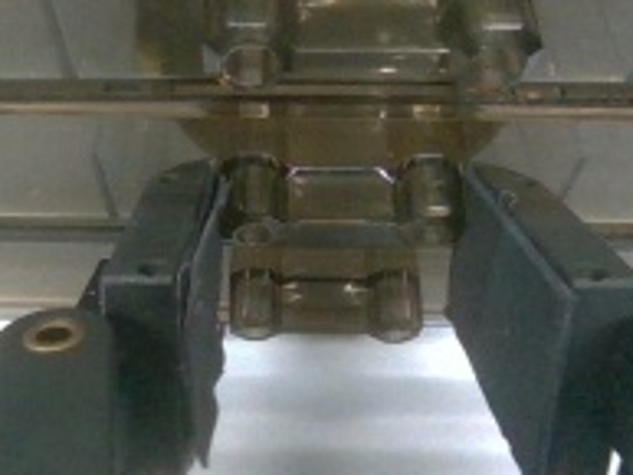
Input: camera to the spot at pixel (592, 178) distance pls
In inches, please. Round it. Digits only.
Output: 4
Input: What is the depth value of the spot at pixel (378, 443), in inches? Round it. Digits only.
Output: 5
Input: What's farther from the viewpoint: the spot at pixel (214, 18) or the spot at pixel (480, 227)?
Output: spot at pixel (480, 227)
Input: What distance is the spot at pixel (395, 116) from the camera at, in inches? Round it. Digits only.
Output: 3
